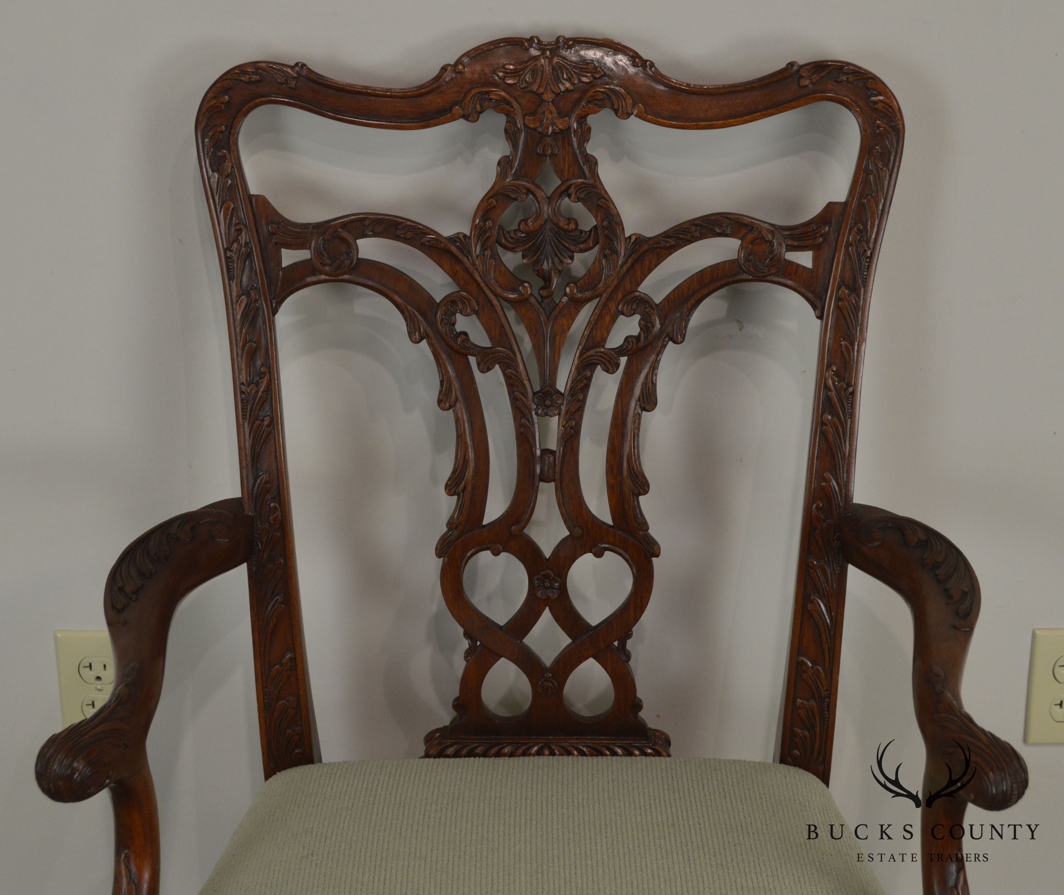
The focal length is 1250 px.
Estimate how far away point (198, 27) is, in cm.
110.4
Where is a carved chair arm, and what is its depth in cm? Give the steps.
Location: (141, 677)
Edges: (116, 894), (186, 514)
Size in pixels = sqrt((186 - 116)^2 + (894 - 514)^2) = 386 px
True size ≈ 27.7 cm
Distance from the camera = focal length * true size / size in pixels = 1250 * 27.7 / 386 = 89.7 cm
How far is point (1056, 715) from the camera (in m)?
1.24
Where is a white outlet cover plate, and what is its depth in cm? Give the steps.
Location: (71, 674)
Edges: (72, 723), (83, 631)
Size in pixels = sqrt((83 - 72)^2 + (723 - 631)^2) = 93 px
True size ≈ 9.1 cm
Distance from the camera = focal length * true size / size in pixels = 1250 * 9.1 / 93 = 122.3 cm
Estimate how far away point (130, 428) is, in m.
1.18
